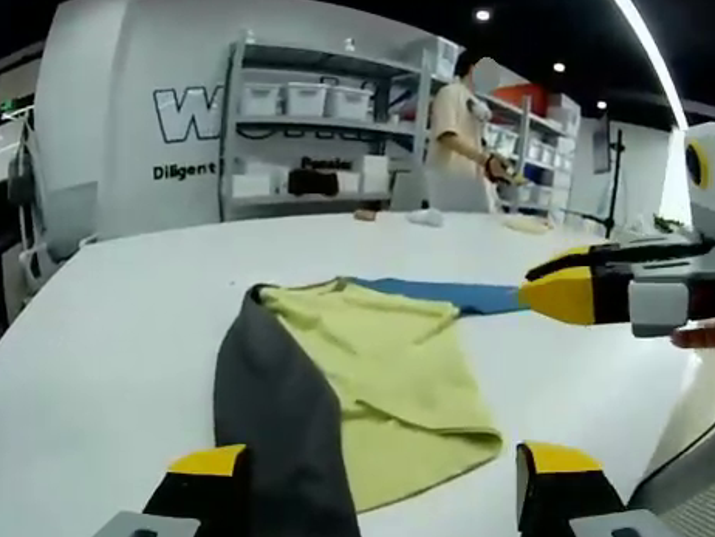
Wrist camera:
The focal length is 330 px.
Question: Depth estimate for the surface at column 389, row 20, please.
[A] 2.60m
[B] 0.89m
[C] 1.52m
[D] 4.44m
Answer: A

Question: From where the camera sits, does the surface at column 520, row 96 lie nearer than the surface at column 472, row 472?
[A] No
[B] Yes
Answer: A

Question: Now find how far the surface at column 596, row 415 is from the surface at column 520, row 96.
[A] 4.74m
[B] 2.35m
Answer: A

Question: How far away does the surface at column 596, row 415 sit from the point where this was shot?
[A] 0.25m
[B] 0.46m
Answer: A

